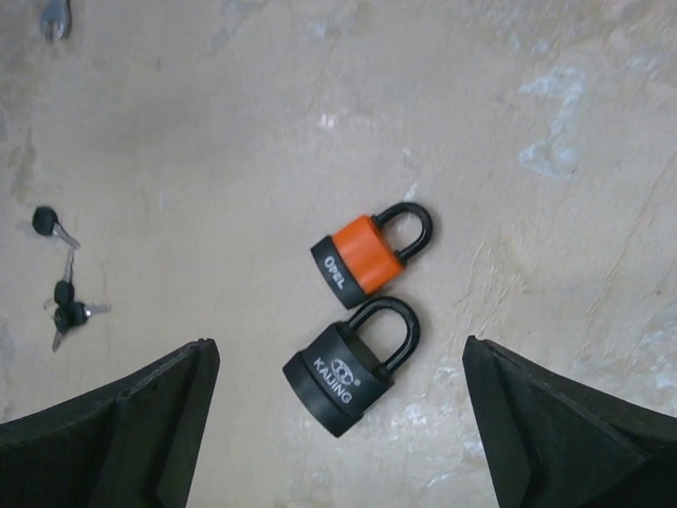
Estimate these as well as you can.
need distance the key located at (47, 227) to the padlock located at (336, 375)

324 mm.

